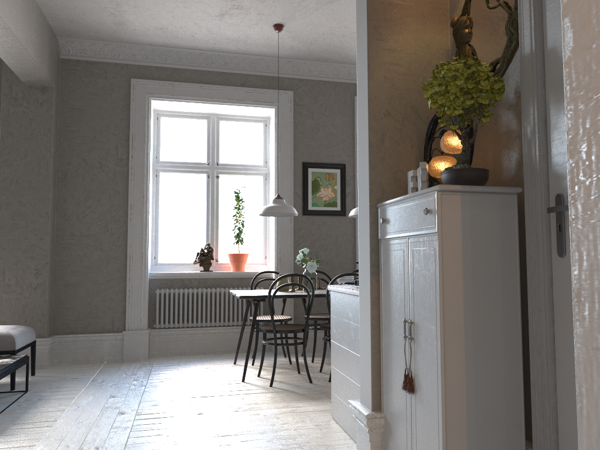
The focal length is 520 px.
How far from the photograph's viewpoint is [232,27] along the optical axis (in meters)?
5.09

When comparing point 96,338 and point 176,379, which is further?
point 96,338

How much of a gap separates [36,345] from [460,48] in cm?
437

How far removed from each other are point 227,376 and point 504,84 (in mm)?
3459

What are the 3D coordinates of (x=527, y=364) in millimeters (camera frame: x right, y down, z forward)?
(822, 559, 2084)

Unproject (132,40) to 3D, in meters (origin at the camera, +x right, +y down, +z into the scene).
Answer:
(-1.97, -1.91, 5.37)

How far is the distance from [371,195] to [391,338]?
694mm

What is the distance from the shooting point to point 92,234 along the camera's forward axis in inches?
211

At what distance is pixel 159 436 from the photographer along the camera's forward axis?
9.89 feet

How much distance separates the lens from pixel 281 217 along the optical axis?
5848 millimetres

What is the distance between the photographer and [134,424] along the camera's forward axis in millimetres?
3245

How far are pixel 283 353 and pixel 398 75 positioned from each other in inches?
144

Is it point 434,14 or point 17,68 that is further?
point 17,68

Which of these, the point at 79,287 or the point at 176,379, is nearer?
the point at 176,379

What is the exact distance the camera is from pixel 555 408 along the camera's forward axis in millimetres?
1881

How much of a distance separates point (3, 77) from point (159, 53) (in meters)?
1.51

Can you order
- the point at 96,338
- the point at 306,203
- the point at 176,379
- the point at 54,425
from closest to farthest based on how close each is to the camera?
the point at 54,425 < the point at 176,379 < the point at 96,338 < the point at 306,203

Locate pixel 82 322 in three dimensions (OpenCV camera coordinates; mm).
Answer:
(-2444, 993, 5284)

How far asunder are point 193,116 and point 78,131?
1.27 metres

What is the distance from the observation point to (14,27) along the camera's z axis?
3987mm

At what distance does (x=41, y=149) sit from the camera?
512 centimetres

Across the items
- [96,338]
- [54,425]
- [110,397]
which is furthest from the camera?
[96,338]

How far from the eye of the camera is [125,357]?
17.4 ft
